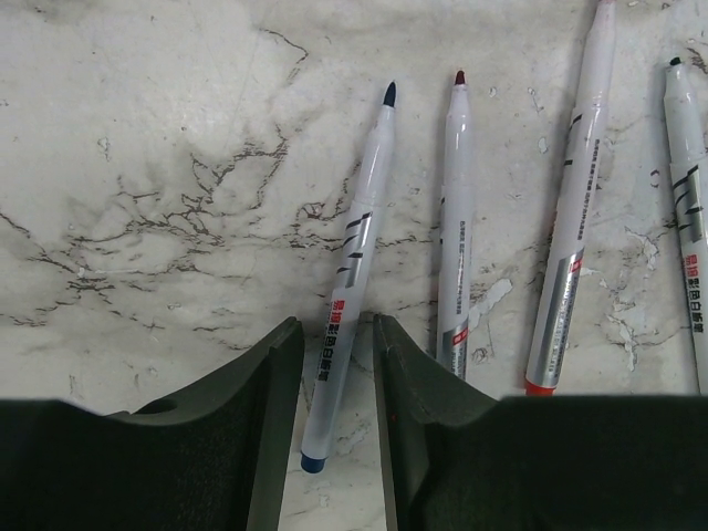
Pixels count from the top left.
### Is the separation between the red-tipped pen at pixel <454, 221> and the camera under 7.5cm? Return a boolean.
False

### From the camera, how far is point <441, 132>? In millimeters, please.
136mm

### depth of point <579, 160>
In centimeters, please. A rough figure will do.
13cm

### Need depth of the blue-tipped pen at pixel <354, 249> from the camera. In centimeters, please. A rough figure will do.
14cm

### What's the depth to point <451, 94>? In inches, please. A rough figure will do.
5in

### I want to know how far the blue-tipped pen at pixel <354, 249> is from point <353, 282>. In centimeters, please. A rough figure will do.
1cm

